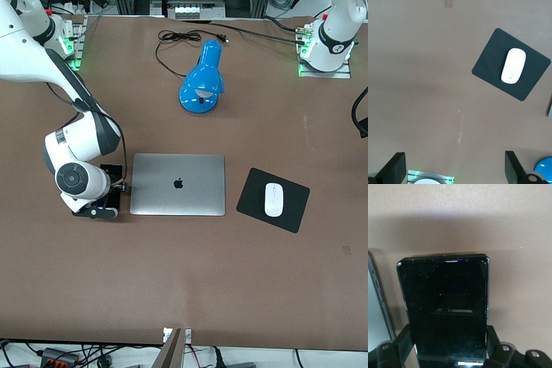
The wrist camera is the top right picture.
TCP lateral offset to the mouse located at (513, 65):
156 mm right.
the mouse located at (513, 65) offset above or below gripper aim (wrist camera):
109 mm up.
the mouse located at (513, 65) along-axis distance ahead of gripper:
376 mm.
